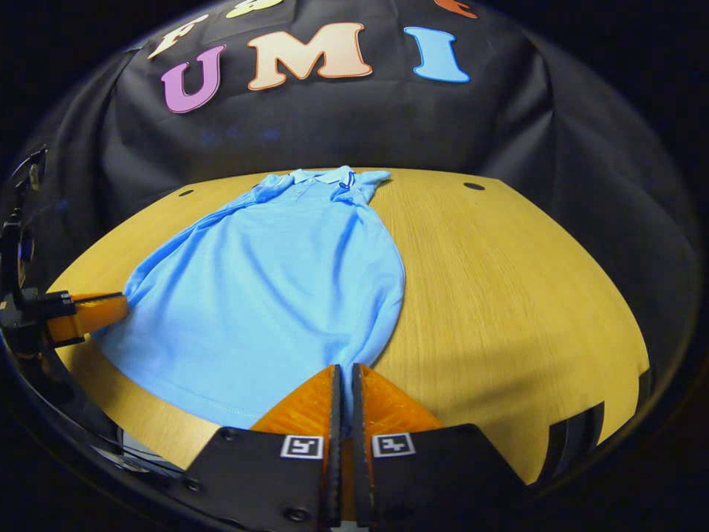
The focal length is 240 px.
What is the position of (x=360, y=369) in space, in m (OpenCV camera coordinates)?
(0.004, 0.071, 0.130)

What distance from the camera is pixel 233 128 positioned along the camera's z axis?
1.735 feet

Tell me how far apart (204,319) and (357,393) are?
163 millimetres

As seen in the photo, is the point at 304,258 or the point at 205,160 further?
the point at 205,160

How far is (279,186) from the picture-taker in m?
0.447

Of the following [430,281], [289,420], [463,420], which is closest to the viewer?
[289,420]

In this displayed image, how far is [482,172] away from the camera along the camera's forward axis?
0.630 metres

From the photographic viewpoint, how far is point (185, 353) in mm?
151

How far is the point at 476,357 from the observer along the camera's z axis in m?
0.154

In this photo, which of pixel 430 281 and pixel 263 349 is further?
pixel 430 281

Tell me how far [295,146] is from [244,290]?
1.908 ft

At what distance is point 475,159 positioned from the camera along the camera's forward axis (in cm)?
59.9

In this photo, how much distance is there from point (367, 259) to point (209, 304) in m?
0.176

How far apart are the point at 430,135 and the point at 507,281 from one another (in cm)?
55.9

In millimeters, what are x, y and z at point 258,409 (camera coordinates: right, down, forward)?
(-64, 111, 122)

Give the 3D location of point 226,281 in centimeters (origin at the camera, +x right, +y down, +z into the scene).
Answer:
(-13.7, 1.8, 22.6)

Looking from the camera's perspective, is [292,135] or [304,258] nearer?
[304,258]

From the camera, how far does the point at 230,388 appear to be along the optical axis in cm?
13.4

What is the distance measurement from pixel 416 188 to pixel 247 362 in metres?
0.473

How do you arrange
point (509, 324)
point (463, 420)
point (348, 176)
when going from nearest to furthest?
point (463, 420) → point (509, 324) → point (348, 176)

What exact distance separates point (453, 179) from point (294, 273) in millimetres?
523

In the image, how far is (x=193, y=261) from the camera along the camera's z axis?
25.3 centimetres

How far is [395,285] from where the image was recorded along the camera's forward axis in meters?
0.219
